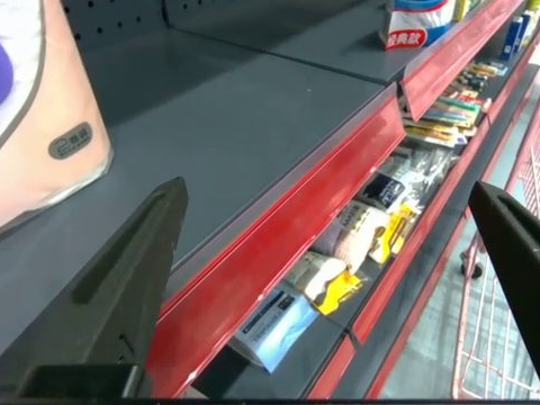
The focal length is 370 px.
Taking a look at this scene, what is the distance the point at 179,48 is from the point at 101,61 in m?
0.077

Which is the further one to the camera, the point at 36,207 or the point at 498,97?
the point at 498,97

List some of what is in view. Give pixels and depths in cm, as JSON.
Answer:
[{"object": "grey shelf board", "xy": [225, 114], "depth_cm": 28.7}]

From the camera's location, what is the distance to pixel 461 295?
1.135 meters

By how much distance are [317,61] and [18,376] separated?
0.341 m

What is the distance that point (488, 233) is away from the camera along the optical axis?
0.365 ft

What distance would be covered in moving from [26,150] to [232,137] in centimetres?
11.7

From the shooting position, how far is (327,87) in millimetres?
311

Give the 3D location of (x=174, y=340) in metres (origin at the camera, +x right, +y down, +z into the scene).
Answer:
(-0.043, 0.064, 0.174)

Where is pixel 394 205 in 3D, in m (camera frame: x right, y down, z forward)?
(0.233, 0.006, 0.664)

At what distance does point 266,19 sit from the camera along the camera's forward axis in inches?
18.28

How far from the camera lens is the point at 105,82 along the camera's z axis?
1.137ft

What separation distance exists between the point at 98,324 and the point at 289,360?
0.516m

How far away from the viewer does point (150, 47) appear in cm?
40.9

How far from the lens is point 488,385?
923 mm

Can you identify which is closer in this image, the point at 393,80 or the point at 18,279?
the point at 18,279

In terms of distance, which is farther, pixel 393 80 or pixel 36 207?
pixel 393 80

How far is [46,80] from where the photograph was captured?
190 mm
